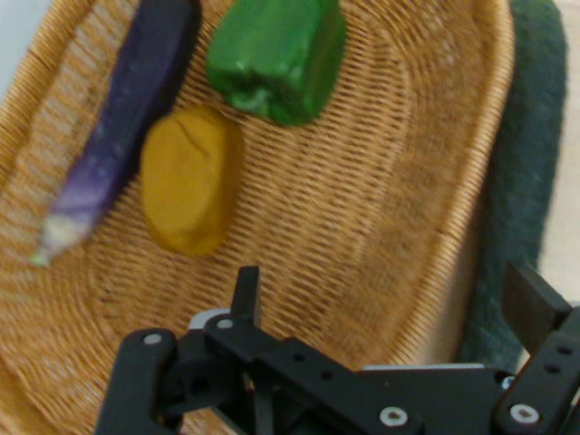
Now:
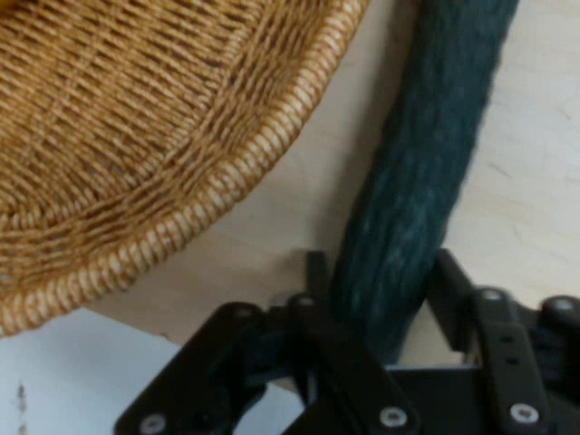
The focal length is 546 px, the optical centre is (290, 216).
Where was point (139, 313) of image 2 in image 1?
out of view
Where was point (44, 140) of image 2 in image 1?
hidden
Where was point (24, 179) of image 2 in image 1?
hidden
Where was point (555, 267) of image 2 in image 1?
out of view
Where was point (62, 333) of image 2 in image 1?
out of view
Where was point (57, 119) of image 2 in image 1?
hidden
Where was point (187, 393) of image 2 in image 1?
on the gripper
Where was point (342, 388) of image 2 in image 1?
on the gripper
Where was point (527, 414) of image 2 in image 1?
on the gripper
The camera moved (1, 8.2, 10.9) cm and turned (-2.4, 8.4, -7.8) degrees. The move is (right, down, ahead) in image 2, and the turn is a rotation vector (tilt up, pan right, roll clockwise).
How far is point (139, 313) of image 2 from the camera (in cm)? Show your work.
Match in image 1: out of view, so can't triangulate
Depth ≈ 20.8 cm
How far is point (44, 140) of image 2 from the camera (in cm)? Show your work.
Match in image 1: hidden, so can't triangulate
Depth ≈ 21.8 cm
